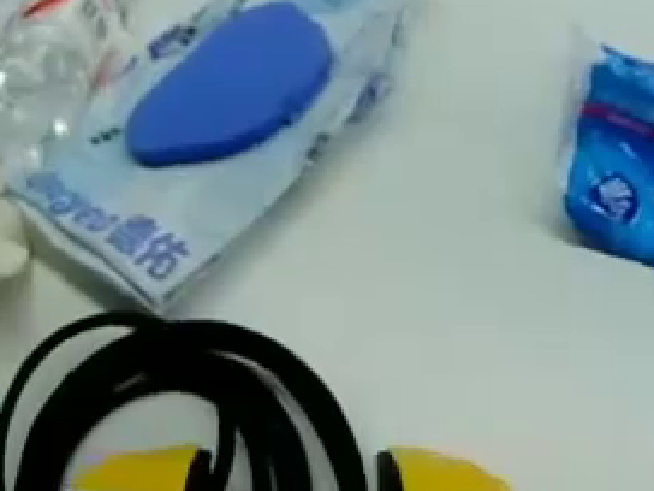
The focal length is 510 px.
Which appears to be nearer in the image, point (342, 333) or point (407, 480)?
point (407, 480)

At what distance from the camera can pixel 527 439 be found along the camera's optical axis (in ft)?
0.413

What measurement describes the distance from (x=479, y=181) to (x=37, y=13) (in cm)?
22.0

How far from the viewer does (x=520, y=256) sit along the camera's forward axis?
0.158 metres

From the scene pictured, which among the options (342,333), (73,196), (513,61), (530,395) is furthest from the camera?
(513,61)

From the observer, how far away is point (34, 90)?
197 millimetres

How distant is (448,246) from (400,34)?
0.123m

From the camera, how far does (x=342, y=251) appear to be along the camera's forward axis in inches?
6.64

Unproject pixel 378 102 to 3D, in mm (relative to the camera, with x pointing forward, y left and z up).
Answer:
(205, -22, 59)

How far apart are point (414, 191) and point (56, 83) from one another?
171mm

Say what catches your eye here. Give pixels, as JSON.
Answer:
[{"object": "coiled black cable", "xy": [330, 460]}]

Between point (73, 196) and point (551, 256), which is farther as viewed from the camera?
point (73, 196)

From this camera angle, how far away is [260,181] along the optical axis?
177 mm

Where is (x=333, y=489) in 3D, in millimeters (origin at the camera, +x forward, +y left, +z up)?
(127, -3, -66)

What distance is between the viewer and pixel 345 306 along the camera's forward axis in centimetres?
15.7

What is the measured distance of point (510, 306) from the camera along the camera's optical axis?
14.9cm

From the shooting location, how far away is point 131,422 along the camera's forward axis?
14.4 cm

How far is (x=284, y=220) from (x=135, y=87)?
0.380 ft
